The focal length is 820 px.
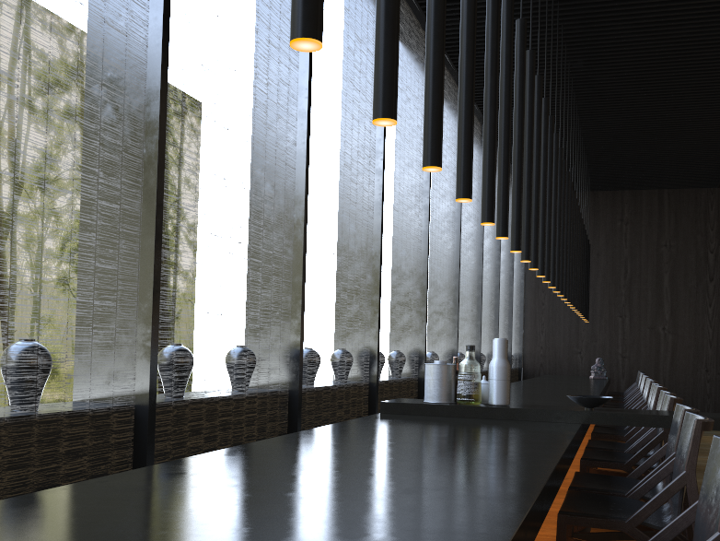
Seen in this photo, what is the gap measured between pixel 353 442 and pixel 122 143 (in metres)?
1.47

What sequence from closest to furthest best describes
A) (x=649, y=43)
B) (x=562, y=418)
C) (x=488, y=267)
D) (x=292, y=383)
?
(x=562, y=418) → (x=292, y=383) → (x=649, y=43) → (x=488, y=267)

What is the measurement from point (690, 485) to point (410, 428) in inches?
45.9

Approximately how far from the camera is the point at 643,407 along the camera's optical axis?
720 centimetres

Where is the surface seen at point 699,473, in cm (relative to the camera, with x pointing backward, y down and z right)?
(-720, 183, 307)

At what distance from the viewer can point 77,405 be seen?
297cm

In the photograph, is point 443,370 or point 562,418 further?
point 443,370

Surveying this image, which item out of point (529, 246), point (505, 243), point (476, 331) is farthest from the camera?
point (505, 243)

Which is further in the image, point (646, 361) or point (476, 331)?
point (646, 361)

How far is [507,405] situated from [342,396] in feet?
5.03

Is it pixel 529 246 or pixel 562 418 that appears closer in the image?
pixel 562 418

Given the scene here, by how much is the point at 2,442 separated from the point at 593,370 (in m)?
10.5

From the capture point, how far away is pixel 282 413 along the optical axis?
4454mm

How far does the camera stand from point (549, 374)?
14.3m

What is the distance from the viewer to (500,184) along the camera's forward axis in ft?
12.8

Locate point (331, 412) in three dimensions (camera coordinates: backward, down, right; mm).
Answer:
(-5188, 911, -180)

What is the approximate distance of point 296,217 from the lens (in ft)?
15.1

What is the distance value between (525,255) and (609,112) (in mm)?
5662

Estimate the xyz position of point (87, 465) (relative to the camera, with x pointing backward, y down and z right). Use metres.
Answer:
(-2.83, 0.68, -0.95)

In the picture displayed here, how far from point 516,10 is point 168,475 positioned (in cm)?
604

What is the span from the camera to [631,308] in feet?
45.9

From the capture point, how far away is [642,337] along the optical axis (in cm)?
1389

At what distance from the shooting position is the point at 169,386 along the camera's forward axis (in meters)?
3.54
